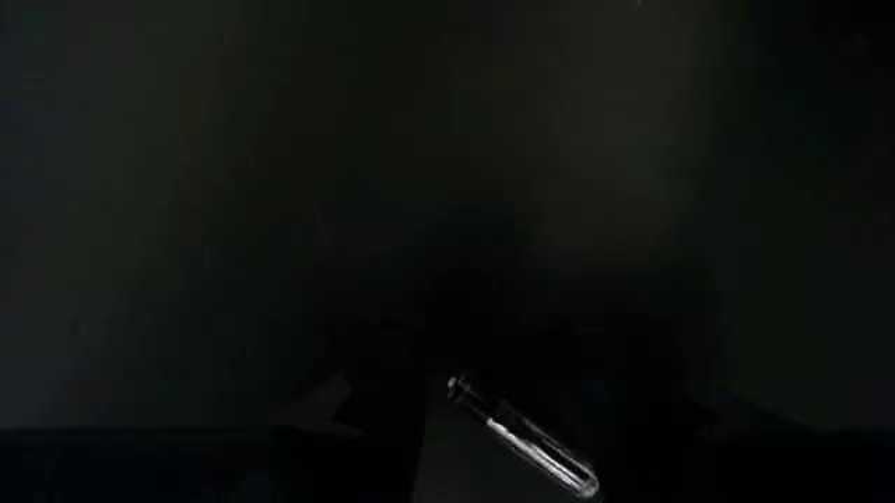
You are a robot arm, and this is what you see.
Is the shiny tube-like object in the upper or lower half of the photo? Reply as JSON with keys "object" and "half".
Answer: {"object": "shiny tube-like object", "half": "lower"}
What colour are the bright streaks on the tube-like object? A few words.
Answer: white or silvery
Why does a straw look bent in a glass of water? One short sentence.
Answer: Light refracts as it passes between water and air.
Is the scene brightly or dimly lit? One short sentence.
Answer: The scene is very dimly lit.
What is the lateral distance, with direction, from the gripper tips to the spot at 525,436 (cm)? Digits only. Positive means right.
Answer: 1.0
